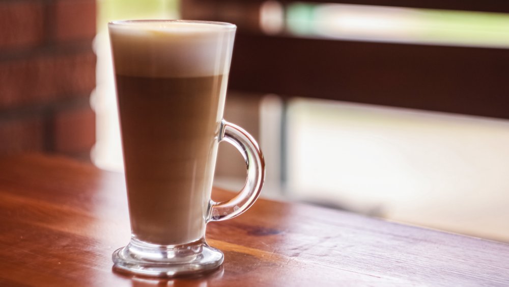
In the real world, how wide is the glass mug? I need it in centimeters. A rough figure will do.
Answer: Approx. 8 cm
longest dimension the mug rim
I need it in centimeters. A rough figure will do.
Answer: Approx. 8 cm
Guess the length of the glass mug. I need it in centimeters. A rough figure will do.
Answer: Approx. 15 cm
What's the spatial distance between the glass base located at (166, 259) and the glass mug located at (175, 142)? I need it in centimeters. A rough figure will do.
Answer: Approx. 7 cm
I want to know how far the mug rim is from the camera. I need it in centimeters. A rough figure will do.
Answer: Approx. 62 cm
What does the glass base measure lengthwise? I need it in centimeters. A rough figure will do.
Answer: Approx. 7 cm
